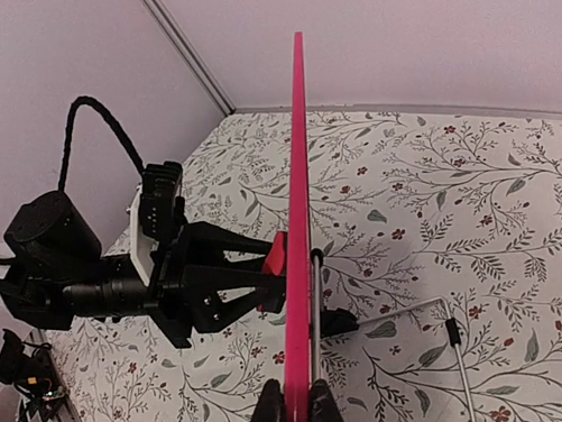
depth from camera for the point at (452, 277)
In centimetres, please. 36.7
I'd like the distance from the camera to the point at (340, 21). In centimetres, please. 56.4
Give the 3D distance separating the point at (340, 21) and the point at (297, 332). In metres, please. 0.581
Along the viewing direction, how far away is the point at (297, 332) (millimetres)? 100
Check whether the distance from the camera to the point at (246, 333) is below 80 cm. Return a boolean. True
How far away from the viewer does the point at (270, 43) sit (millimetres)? 706
